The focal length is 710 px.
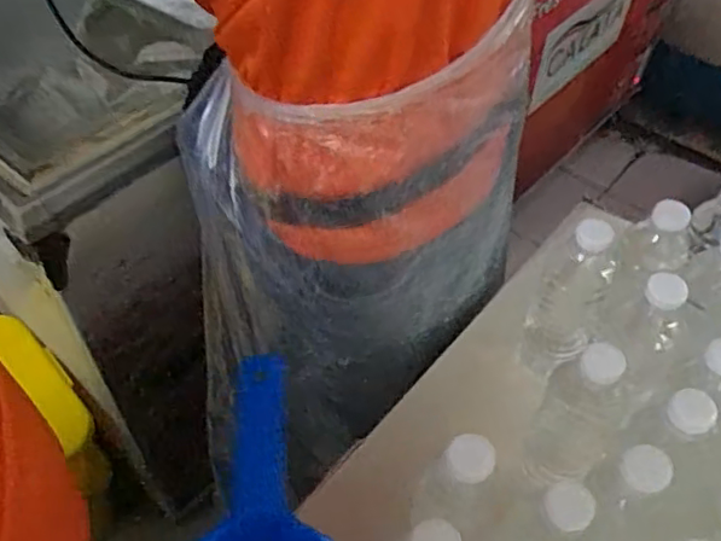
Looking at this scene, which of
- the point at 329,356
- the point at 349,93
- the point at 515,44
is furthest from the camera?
the point at 329,356

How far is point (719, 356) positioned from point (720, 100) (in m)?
1.93

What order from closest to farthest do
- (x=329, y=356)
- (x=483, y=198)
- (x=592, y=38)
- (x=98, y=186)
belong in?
(x=483, y=198)
(x=329, y=356)
(x=98, y=186)
(x=592, y=38)

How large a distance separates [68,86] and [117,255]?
481 mm

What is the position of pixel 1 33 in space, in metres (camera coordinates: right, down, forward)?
(-0.563, -0.372, 1.117)

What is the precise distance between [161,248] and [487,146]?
44.5 cm

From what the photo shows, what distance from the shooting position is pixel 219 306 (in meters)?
0.74

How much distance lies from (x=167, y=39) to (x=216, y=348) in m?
0.45

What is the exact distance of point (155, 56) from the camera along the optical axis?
964mm

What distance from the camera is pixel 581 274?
584 millimetres

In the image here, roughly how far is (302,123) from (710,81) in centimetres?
200.8

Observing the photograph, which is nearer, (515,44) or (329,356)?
(515,44)

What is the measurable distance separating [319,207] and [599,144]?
1.96 m

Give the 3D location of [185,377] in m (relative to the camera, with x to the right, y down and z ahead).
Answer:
(-0.240, 0.147, 0.976)

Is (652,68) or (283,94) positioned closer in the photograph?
(283,94)

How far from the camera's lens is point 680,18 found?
2065mm

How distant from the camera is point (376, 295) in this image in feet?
1.97

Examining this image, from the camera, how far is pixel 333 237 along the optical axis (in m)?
0.57

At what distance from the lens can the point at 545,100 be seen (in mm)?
1612

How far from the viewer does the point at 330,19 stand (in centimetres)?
43.2

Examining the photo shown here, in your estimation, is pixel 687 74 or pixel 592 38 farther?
pixel 687 74

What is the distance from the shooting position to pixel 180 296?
0.91 m

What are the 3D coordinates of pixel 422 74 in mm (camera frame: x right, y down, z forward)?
(40, -129, 468)
